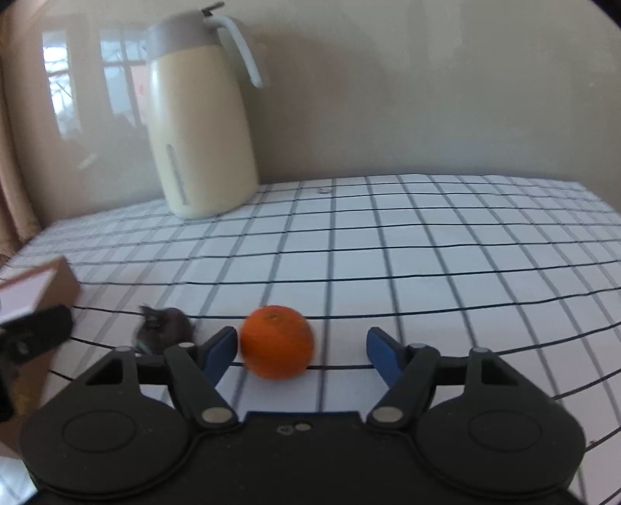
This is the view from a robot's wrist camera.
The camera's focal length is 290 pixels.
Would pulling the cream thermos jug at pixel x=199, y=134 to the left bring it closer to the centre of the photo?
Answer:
no
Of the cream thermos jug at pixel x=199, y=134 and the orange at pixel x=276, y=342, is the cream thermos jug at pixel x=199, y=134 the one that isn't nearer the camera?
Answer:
yes
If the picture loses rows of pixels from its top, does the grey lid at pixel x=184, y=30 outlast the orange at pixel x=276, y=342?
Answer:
no
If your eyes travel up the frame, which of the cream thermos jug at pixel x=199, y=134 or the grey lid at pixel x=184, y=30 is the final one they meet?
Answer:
the grey lid
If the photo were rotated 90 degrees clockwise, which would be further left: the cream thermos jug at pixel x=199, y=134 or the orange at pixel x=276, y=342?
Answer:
the orange
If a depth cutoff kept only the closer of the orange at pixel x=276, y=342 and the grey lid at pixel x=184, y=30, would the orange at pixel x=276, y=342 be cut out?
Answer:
no
